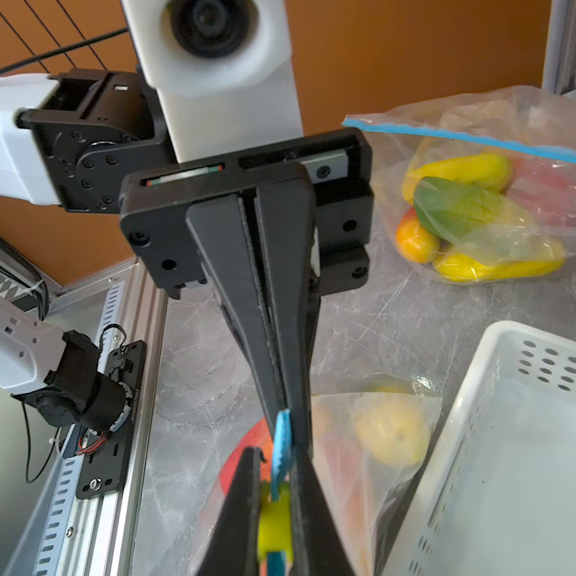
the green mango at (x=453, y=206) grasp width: 7.7 cm.
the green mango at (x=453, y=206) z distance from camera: 34.1 cm.
